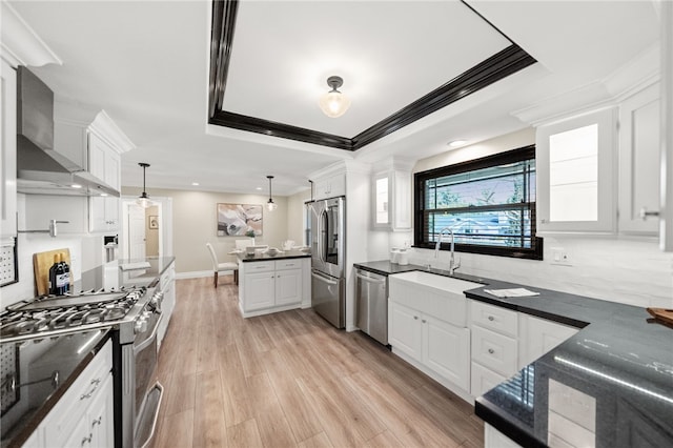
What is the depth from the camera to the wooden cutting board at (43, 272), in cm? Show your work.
Opposite edges: (46, 251), (46, 294)
True span across the view ≈ 32.0 cm
Apparent span = 294 - 251 = 43 px
Focal length ≈ 250 px
Depth = focal length × true span / apparent span = 250 × 32.0 / 43 = 186.0 cm
